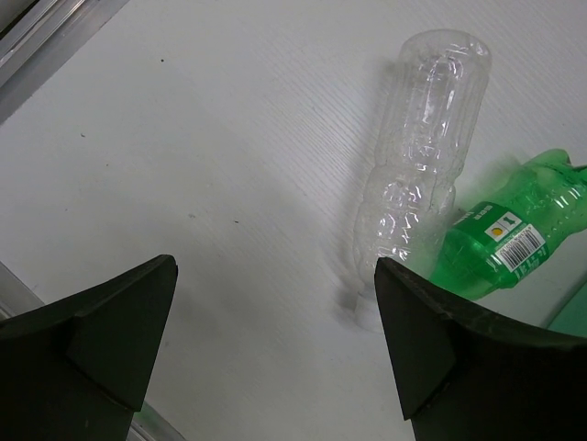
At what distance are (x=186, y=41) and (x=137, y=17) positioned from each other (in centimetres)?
4.2

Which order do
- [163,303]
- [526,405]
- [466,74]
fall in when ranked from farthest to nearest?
[466,74], [163,303], [526,405]

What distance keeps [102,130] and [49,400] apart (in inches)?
9.94

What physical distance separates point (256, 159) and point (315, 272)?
0.10 m

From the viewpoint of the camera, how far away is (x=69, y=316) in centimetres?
8.3

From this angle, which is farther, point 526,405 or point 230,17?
point 230,17

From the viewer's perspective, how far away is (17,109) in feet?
0.92

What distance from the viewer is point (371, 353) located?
11.60 inches

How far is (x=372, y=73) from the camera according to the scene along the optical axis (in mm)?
285

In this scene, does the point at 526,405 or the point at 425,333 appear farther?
the point at 425,333

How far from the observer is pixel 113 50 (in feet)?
0.91

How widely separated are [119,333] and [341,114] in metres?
0.24

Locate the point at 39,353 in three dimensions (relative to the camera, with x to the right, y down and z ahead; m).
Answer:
(-0.049, 0.026, 0.071)

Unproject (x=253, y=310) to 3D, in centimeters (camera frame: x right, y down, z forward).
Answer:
(-2.7, 7.0, 29.0)

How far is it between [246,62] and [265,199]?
10.8 cm

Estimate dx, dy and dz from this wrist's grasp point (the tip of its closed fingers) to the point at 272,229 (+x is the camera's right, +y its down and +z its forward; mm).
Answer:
(-6, -13, 138)

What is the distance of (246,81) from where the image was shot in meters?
0.28

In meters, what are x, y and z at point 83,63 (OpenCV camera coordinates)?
(-0.158, -0.125, 0.278)

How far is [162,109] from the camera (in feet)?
0.92

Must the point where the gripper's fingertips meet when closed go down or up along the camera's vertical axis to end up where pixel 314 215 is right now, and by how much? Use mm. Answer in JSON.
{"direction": "up", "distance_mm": 24}

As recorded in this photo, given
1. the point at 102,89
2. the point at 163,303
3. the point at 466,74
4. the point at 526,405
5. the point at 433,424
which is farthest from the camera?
the point at 102,89

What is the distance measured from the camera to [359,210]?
0.27 m

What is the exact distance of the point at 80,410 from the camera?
84mm

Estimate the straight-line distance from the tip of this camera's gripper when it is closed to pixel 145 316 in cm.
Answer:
5.3

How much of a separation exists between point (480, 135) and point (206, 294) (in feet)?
0.84

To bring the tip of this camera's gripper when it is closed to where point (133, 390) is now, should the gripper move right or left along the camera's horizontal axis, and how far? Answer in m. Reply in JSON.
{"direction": "left", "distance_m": 0.043}
